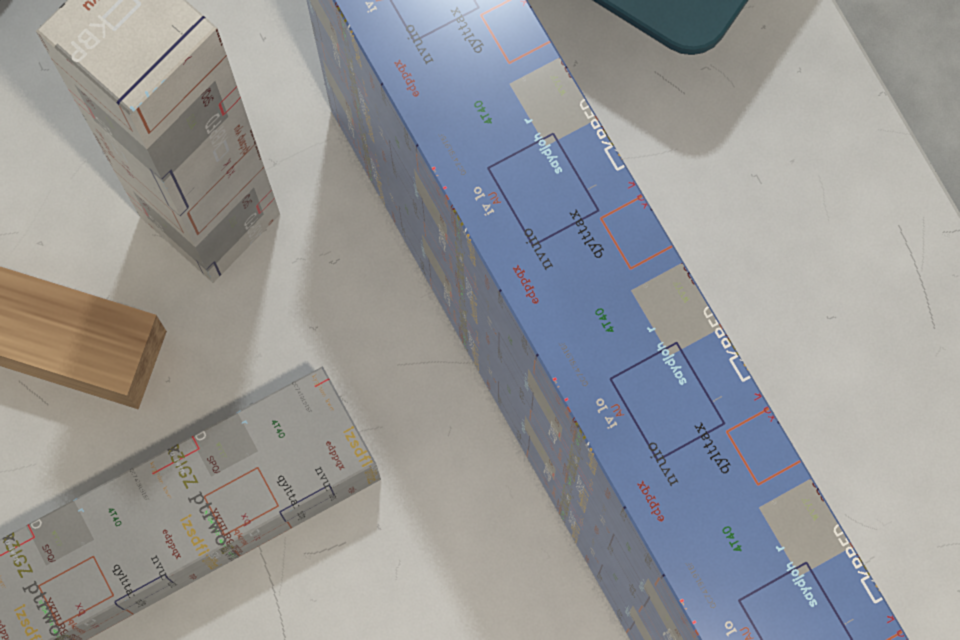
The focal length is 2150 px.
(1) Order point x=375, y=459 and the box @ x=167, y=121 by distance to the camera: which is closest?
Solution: the box @ x=167, y=121
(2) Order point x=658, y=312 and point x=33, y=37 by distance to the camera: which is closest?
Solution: point x=658, y=312
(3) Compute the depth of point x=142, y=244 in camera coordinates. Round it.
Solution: 89 cm
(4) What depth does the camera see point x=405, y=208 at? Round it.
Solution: 83 cm
